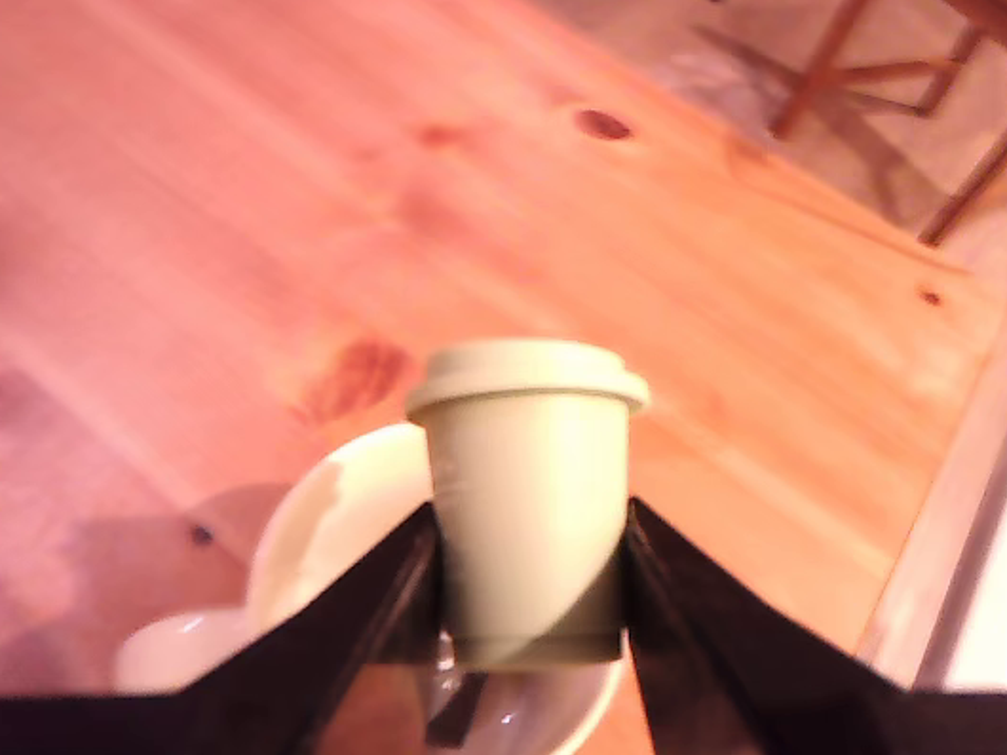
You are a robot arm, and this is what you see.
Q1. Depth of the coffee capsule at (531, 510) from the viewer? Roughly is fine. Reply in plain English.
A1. The coffee capsule at (531, 510) is at a depth of 11 cm.

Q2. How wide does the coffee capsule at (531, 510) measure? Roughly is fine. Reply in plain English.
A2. The real width of the coffee capsule at (531, 510) is roughly 3 cm.

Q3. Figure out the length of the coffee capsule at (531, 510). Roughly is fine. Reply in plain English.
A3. The longest side of the coffee capsule at (531, 510) is approximately 4 cm.

